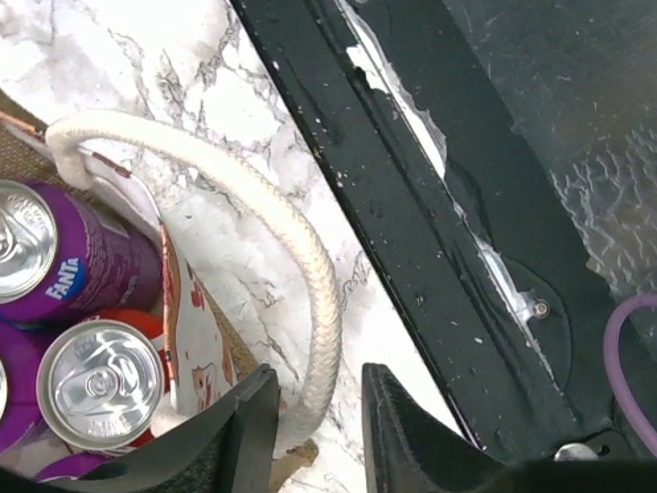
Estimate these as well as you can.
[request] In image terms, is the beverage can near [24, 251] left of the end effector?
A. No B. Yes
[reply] B
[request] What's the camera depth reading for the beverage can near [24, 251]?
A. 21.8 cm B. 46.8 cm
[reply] A
